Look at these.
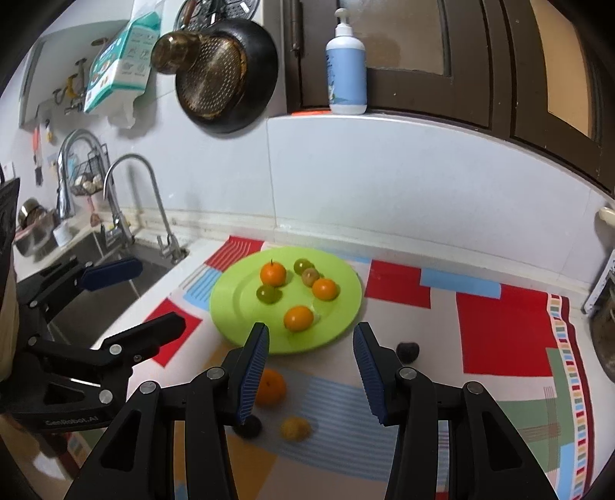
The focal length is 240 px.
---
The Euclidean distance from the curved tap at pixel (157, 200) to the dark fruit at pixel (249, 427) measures 17 inches.
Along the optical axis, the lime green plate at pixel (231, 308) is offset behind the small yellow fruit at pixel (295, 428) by 6 inches.
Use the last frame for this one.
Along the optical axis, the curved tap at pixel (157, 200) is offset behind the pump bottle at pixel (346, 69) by 6 inches.
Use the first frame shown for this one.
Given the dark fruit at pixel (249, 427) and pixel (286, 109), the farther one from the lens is pixel (286, 109).
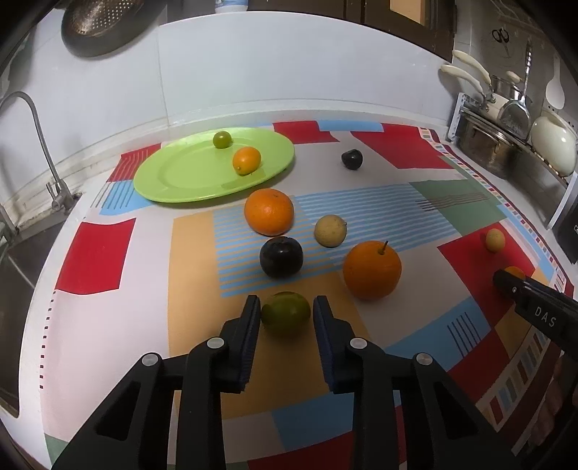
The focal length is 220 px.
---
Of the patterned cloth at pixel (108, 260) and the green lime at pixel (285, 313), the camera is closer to the green lime.
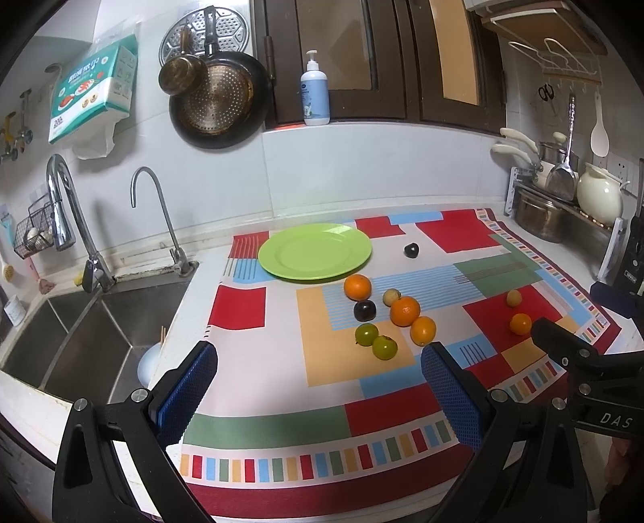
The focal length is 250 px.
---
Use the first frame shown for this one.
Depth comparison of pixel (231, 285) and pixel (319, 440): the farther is pixel (231, 285).
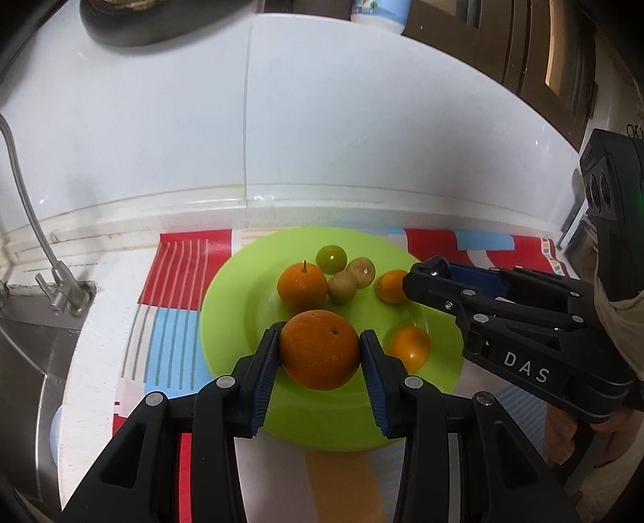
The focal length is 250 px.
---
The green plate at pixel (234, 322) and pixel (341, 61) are 10 inches apart.
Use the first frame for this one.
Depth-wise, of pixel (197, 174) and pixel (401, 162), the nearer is pixel (401, 162).
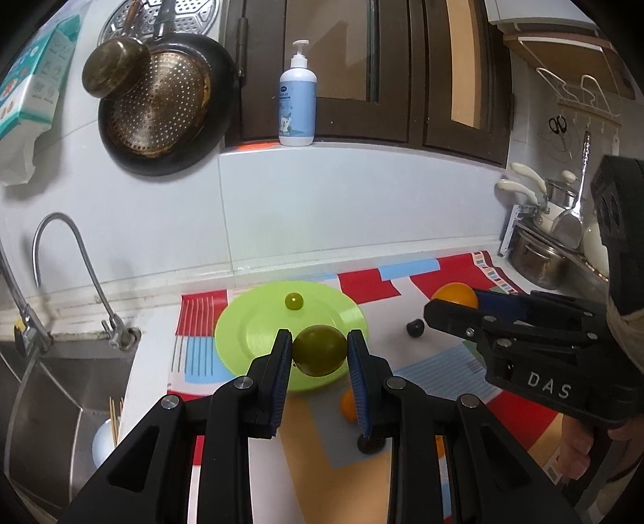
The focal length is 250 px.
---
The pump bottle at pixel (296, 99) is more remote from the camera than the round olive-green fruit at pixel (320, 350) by 8 inches.
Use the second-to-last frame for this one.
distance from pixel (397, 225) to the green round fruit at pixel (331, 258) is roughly 5 inches
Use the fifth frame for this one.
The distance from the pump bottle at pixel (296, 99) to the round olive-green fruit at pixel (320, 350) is 14 inches.
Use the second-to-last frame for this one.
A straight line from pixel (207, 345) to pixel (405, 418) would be 6 inches long.
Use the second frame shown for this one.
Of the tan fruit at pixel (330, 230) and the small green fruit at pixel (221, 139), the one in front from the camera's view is the tan fruit.
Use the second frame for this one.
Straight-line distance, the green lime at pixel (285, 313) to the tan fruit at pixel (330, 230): 3 inches.
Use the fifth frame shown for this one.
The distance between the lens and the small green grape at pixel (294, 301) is 16 inches.
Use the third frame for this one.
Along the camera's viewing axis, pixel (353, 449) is 7 inches out.
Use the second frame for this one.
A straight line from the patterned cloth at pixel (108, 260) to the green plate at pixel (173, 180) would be 5 inches long.
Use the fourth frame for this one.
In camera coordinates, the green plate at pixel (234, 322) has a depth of 7 inches.
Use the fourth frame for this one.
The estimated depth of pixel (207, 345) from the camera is 6 inches.
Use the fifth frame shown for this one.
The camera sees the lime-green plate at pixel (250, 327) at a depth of 14 inches.
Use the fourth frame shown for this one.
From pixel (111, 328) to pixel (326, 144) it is 11 inches.
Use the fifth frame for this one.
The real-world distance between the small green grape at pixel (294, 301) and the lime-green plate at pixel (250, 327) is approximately 3 inches.
